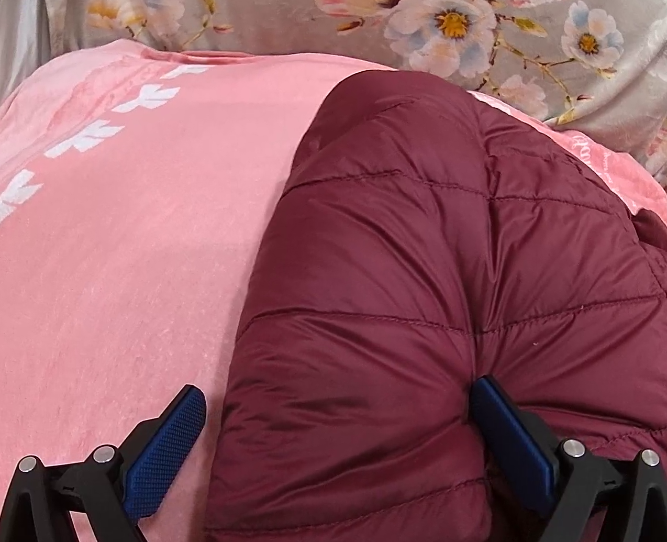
the maroon quilted jacket seen at <413, 316> distance from lens: 9.9 cm
the pink blanket seen at <99, 290> distance to camera: 14.8 cm
point <80, 264> camera range: 16.1 cm
closest between point <336, 78> and point <592, 402>: point <592, 402>
